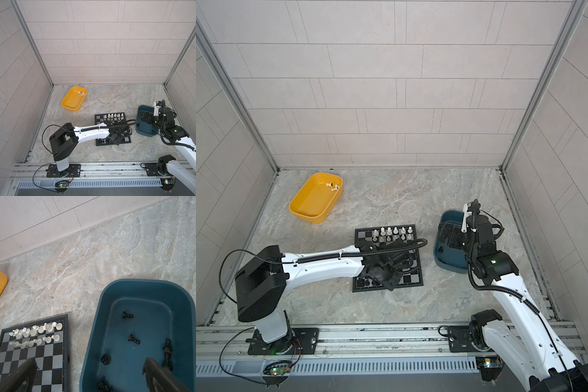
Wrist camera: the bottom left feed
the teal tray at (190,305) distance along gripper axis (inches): 3.9
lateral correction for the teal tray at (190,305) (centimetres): 17.1 to the right
